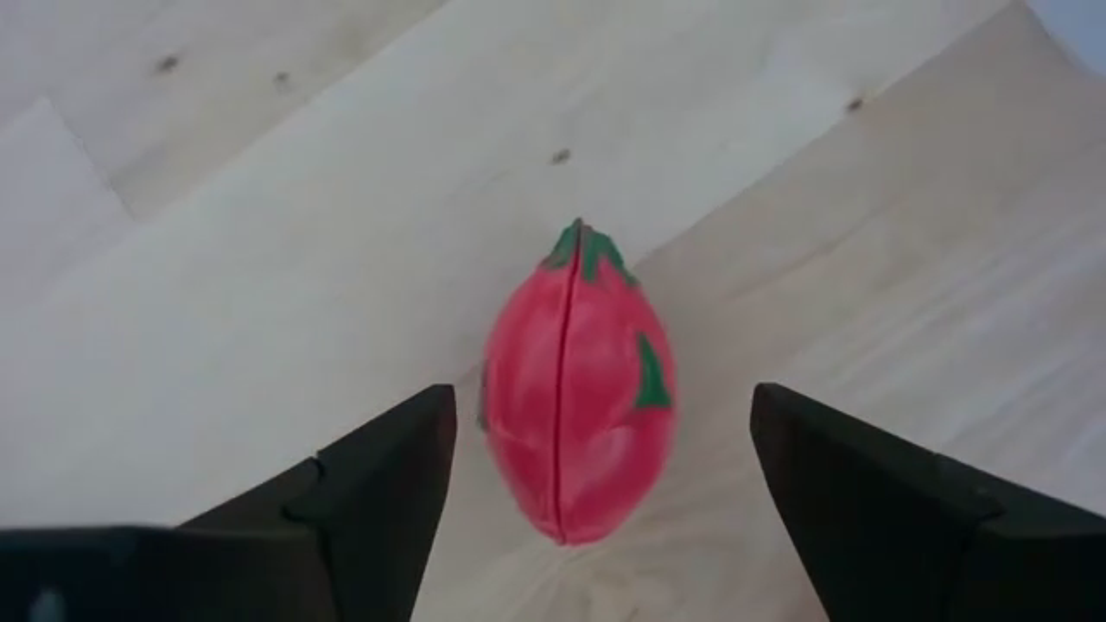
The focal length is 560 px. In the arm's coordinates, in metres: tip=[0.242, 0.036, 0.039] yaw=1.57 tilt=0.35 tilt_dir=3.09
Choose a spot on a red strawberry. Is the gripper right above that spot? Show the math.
Red strawberry: at (578, 412)
Where the gripper would land: (606, 408)
Error right in the image ≈ -0.006 m
Error up in the image ≈ 0.000 m
Image right, in the arm's axes = (cos(yaw), sin(yaw)) = (cos(1.57), sin(1.57)) = (0.001, 1.000)
Image up, in the arm's axes = (-sin(yaw), cos(yaw)) = (-1.000, 0.001)
Move = error right × image right + error up × image up = -0.006 × (0.001, 1.000) + 0.000 × (-1.000, 0.001) = (0.000, -0.006) m
Goal = tip + move = (0.242, 0.036) + (0.000, -0.006) = (0.242, 0.030) m
Distance to move = √(0.000² + (-0.006)²) = 0.006 m
Lined up (within 0.02 m)? 0.006 < 0.02, so yes
